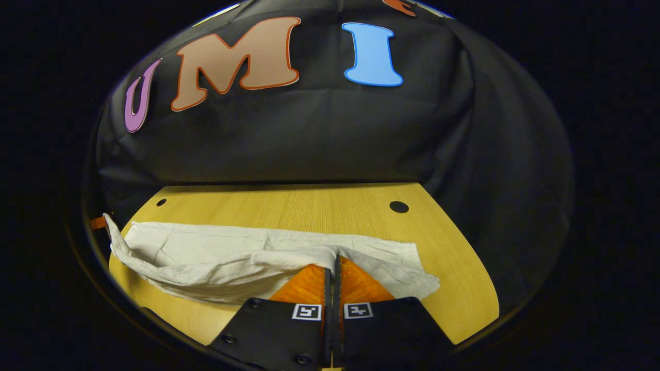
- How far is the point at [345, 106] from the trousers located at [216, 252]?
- 0.462 m.
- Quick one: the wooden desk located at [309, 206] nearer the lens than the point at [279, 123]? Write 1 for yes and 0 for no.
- 0
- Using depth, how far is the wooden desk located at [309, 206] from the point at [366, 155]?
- 0.219 m.
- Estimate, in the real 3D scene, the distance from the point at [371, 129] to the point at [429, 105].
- 0.220 m.
